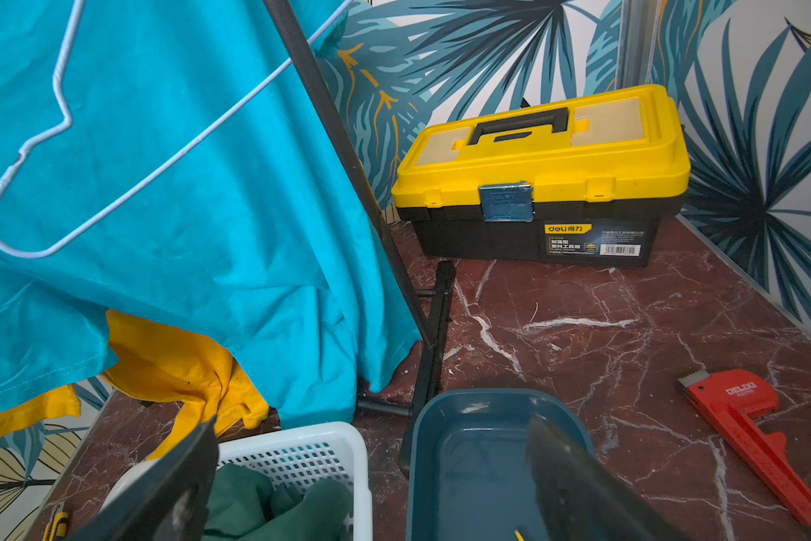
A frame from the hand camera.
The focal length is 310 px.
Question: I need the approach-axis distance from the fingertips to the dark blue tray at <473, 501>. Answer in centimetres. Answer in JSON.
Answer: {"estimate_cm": 13}

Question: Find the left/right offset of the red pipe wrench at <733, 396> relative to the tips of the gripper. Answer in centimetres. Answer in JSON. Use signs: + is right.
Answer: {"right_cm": 34}

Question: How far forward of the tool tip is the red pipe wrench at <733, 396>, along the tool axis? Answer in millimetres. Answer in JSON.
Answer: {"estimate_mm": 150}

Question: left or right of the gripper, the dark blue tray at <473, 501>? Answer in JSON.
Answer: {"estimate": "right"}

